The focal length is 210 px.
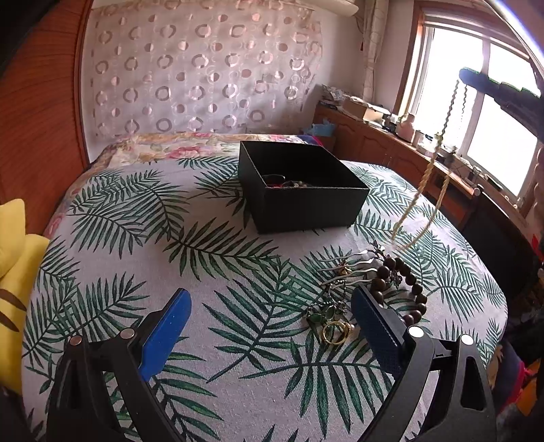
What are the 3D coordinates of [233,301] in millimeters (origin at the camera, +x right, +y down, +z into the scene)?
(-30, 55, 156)

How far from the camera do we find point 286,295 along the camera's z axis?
168mm

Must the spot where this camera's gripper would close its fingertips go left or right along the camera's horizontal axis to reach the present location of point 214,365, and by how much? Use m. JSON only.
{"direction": "left", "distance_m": 0.038}

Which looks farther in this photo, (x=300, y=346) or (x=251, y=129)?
(x=251, y=129)

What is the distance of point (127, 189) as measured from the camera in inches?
9.49

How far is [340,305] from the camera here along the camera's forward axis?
167mm

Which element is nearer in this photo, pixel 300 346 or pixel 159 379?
pixel 159 379

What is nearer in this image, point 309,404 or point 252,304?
point 309,404

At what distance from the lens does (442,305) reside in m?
0.174

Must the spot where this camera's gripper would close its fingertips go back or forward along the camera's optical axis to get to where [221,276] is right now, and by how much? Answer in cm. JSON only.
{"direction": "forward", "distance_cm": 4.1}

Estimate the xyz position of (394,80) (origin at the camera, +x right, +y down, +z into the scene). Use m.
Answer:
(1.195, -1.468, 1.362)

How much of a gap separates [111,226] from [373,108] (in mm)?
1938

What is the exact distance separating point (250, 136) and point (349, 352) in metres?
1.350

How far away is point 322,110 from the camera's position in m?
1.898

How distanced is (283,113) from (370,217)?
2034 mm

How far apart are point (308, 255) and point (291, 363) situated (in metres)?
0.108

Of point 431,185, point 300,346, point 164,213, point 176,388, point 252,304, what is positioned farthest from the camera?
point 431,185

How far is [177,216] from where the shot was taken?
217 millimetres

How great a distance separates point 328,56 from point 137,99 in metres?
1.958

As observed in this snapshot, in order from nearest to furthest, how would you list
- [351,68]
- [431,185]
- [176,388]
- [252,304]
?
[176,388] < [252,304] < [431,185] < [351,68]

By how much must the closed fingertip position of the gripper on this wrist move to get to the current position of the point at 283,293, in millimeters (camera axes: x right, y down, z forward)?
(10, 17, 38)

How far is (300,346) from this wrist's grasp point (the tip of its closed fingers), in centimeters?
5.4

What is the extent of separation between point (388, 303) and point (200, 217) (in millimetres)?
216

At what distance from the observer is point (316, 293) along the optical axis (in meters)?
0.173

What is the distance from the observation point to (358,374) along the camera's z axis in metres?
0.120

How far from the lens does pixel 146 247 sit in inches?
6.98

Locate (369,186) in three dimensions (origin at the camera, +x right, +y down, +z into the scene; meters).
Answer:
(0.185, -0.086, 0.360)
